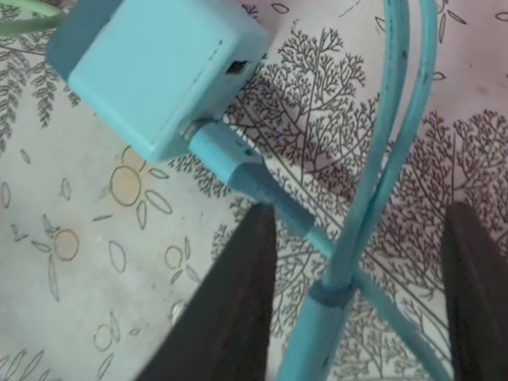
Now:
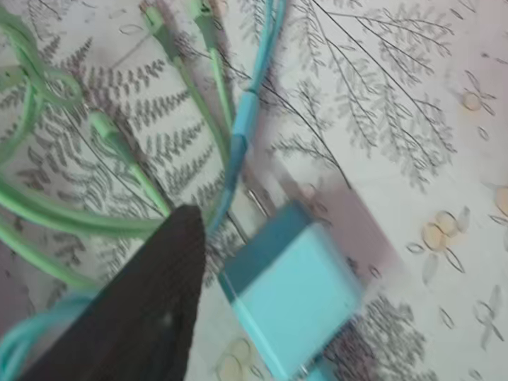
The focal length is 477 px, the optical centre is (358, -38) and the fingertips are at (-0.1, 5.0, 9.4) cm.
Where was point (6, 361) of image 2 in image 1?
out of view
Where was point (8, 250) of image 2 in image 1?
out of view
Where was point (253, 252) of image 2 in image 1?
[85, 16]
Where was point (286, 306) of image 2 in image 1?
[138, 65]
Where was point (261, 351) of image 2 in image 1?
[117, 130]
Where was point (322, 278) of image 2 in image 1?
[183, 18]
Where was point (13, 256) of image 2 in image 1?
out of view
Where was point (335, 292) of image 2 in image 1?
[205, 30]
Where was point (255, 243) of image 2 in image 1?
[83, 5]
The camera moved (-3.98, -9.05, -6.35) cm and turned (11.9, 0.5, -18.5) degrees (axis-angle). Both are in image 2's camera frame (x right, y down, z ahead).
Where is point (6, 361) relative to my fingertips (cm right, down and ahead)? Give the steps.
In image 1: out of view, so can't triangulate
Depth by eye ≈ 14.1 cm
Right of the camera ≈ -10.5 cm
Down from the camera ≈ 11.1 cm
Offset = (right, down, depth) − fingertips = (-10.5, 11.1, 14.1) − (-0.1, 5.0, 9.4) = (-10.4, 6.1, 4.7) cm
Between the fingers? no
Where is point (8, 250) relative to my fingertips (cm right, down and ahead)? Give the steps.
In image 1: out of view, so can't triangulate
Depth by eye ≈ 21.9 cm
Right of the camera ≈ -16.1 cm
Down from the camera ≈ 12.4 cm
Offset = (right, down, depth) − fingertips = (-16.1, 12.4, 21.9) − (-0.1, 5.0, 9.4) = (-16.0, 7.4, 12.5) cm
Between the fingers? no
